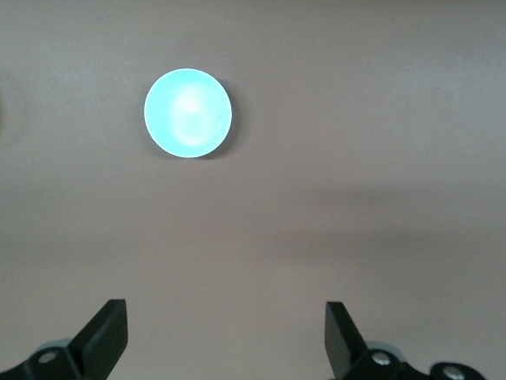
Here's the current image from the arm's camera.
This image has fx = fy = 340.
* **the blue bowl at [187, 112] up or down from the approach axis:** up
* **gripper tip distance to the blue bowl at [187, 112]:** 38.3 centimetres
